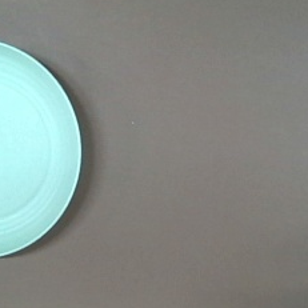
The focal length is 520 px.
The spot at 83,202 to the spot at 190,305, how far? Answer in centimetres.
15.8cm
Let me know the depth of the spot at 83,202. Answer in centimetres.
54.3cm
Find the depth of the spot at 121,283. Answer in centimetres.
54.5cm
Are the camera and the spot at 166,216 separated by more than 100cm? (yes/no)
No
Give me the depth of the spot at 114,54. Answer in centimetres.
53.8cm
